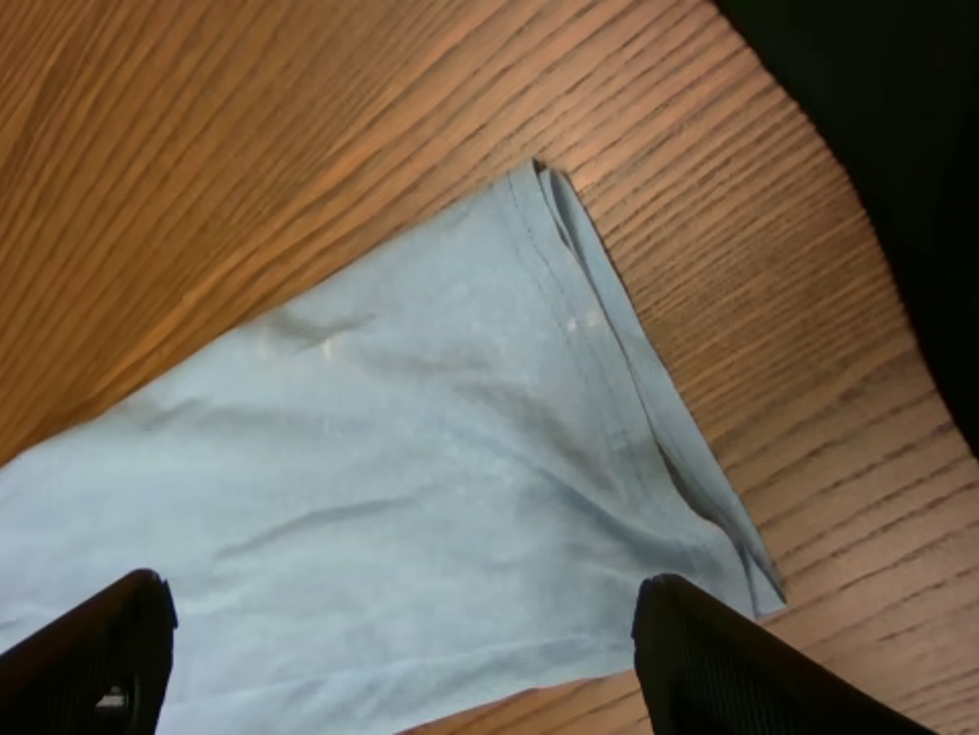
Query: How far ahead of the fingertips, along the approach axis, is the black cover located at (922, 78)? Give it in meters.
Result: about 0.124 meters
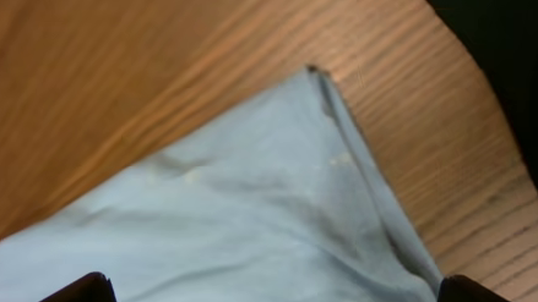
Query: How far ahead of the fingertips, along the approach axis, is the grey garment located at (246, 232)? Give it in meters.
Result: about 0.141 meters
